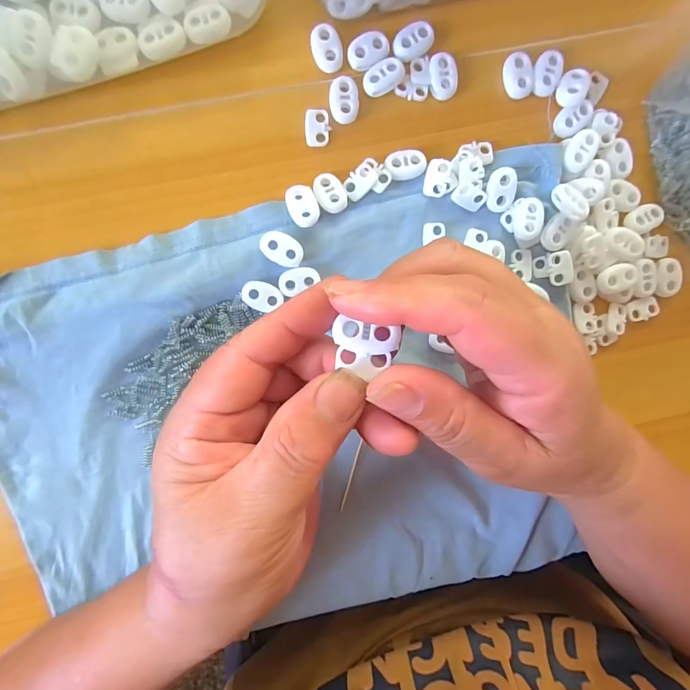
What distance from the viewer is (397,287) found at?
0.359 ft

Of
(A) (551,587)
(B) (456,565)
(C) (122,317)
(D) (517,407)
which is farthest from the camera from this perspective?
(A) (551,587)

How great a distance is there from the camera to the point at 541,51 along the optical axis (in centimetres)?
19.8

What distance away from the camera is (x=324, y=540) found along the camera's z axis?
21.9 cm

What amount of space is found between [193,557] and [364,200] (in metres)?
0.176

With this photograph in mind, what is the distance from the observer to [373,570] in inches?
8.87

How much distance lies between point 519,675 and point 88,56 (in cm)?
37.2

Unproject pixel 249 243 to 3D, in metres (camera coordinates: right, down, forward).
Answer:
(-0.050, -0.054, 0.195)

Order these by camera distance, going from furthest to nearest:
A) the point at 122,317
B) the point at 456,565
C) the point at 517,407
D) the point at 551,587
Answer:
the point at 551,587
the point at 456,565
the point at 122,317
the point at 517,407

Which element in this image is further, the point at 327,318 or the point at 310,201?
the point at 310,201

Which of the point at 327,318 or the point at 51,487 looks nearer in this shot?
the point at 327,318

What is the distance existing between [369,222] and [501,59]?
0.113 metres

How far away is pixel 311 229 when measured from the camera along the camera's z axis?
0.646 ft

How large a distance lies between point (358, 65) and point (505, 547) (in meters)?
0.286

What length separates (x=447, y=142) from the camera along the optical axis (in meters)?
0.203

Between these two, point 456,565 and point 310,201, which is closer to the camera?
point 310,201

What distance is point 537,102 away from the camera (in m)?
0.203

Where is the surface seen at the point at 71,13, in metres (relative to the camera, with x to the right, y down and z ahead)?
(-0.126, -0.153, 0.171)

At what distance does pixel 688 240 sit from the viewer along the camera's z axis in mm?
217

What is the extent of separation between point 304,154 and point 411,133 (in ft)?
0.195

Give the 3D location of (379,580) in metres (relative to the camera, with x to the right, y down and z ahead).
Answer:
(0.021, 0.144, 0.226)

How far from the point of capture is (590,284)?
21.1 centimetres

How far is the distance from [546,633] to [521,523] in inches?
2.51
